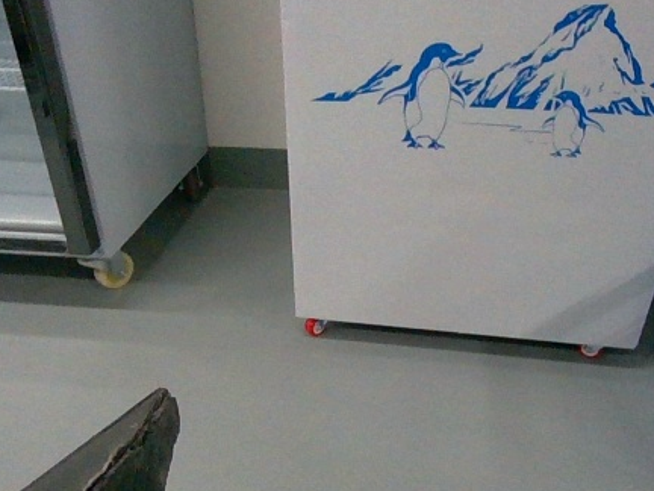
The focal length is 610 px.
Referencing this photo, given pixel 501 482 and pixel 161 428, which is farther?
pixel 501 482

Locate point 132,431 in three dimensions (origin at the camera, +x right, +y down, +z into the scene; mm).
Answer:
(-28, 26, 86)

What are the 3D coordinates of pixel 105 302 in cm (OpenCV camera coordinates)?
(-36.6, 9.5, 101.7)

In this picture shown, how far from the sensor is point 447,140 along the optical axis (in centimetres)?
74.3

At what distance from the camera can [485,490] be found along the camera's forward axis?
69.8 centimetres

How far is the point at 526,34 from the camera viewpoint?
0.674 meters

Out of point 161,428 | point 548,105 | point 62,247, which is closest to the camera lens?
point 161,428

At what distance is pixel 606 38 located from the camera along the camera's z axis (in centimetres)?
65.4

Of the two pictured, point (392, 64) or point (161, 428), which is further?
point (392, 64)

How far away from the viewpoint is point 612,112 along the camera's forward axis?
2.254 feet

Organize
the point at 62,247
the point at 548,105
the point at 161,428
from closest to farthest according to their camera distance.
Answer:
the point at 161,428, the point at 548,105, the point at 62,247

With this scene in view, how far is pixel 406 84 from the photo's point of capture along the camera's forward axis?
723 mm

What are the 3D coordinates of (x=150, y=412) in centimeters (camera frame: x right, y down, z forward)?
(-2.6, 2.5, 9.1)

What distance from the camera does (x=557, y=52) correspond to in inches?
26.41

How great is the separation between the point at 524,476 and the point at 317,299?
1.242 feet

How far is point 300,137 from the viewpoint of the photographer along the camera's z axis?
2.572 ft

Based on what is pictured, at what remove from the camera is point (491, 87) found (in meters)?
0.704

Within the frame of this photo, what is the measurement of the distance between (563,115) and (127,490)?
0.714 meters

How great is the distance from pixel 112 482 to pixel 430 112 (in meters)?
0.704

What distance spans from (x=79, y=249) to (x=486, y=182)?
603 mm

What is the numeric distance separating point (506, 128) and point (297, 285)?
372 millimetres

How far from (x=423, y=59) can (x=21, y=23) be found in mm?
508

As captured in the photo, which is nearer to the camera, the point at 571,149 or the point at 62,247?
the point at 571,149
